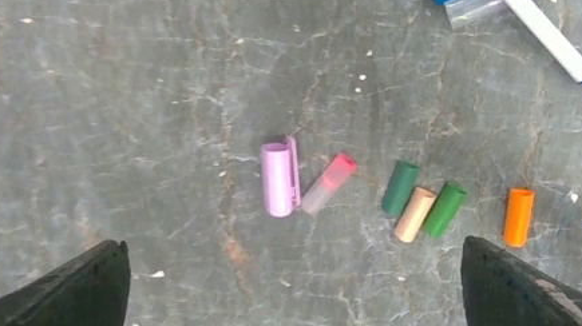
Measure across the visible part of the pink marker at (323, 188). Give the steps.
Actual size ≈ 4.0 cm
Opposite edges: (304, 210), (350, 158)
Size in pixels = √((350 − 304)² + (210 − 158)²) = 69 px
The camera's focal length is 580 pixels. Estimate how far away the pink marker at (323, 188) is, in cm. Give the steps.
Distance from the camera = focal length × actual size ÷ size in pixels = 580 × 4.0 ÷ 69 = 33.6 cm
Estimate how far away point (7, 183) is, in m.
0.386
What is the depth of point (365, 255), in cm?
34.7
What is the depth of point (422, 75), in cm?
31.2
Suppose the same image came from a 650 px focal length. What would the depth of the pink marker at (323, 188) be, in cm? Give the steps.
Distance from the camera = focal length × actual size ÷ size in pixels = 650 × 4.0 ÷ 69 = 37.7 cm
